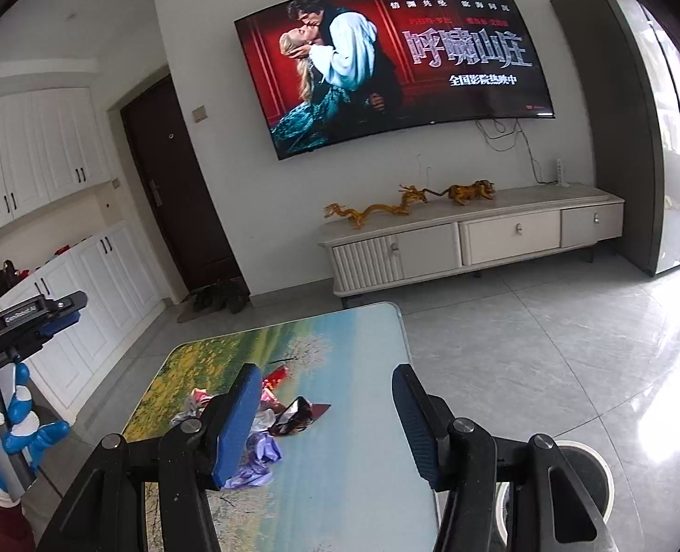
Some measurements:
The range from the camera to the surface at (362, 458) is 12 inches.
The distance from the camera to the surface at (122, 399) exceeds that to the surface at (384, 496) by 41 inches.
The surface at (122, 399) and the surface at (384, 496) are 71 inches apart.
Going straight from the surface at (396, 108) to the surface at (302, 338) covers 46 inches.
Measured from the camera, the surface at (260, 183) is 57 inches away.
